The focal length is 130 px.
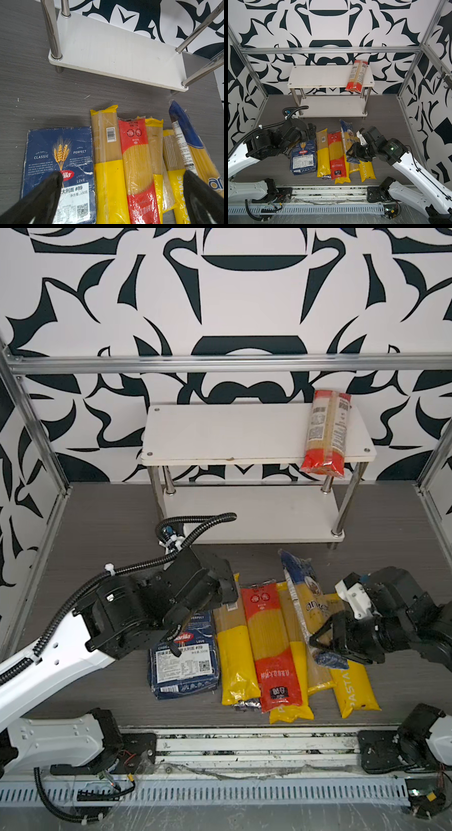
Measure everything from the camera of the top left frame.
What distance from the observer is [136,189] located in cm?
32.1

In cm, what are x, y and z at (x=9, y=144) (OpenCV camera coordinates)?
(-25.2, 7.5, 32.9)

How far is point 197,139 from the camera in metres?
0.285

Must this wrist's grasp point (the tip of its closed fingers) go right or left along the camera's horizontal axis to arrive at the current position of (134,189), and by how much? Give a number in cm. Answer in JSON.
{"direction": "right", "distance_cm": 5.3}

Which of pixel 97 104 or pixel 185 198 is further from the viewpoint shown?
pixel 97 104

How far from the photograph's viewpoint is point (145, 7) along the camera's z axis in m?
0.511

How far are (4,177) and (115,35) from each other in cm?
50.6

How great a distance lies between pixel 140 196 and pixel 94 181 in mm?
125

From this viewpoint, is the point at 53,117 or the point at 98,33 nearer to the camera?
the point at 53,117

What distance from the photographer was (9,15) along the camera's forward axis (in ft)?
1.402

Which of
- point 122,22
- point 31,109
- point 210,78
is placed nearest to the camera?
point 31,109

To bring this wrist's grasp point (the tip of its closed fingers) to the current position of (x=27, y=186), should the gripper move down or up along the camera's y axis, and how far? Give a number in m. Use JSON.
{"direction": "down", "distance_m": 0.086}

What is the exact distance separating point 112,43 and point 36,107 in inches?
12.40

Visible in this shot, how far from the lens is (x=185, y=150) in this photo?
284mm

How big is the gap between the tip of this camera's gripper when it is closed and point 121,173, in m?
0.246

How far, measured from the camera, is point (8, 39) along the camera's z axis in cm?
40.3

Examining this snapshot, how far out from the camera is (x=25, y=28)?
1.410 feet

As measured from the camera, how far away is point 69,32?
397 millimetres

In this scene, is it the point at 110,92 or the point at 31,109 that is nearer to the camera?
the point at 31,109

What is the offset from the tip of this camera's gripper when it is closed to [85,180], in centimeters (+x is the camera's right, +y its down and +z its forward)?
(-6.3, 9.5, 19.0)

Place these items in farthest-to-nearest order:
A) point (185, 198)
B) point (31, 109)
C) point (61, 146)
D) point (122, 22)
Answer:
point (122, 22)
point (31, 109)
point (61, 146)
point (185, 198)

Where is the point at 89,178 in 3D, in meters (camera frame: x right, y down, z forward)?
(-0.051, 0.140, 0.290)

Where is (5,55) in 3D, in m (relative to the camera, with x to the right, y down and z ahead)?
(-0.313, -0.157, 0.387)

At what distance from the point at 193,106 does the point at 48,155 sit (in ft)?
1.958

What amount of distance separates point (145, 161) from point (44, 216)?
1.023 feet

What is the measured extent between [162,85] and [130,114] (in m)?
0.157

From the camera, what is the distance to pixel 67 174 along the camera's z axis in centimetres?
28.0
